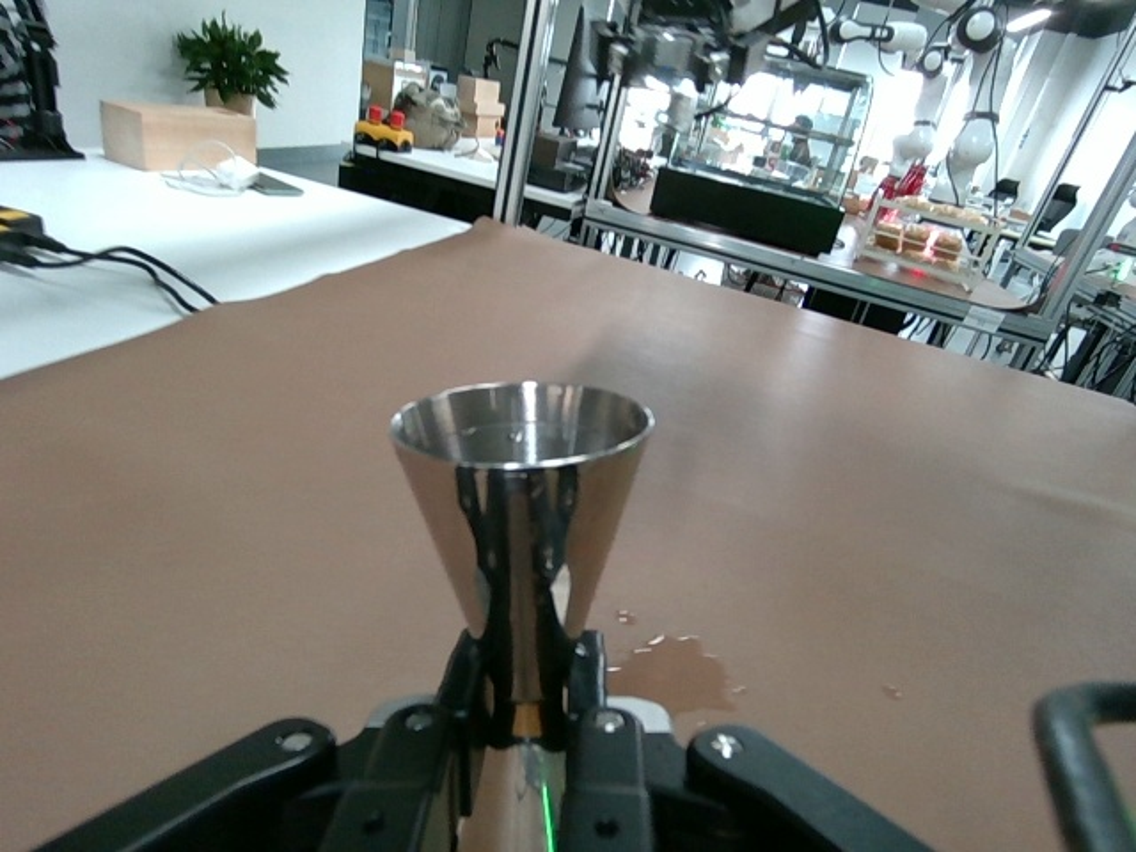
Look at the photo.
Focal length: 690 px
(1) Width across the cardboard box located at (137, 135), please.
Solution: About 10.2 centimetres across.
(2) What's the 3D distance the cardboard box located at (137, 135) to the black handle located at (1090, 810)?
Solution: ~139.9 centimetres
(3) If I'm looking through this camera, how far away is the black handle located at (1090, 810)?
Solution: Close to 14.3 centimetres.
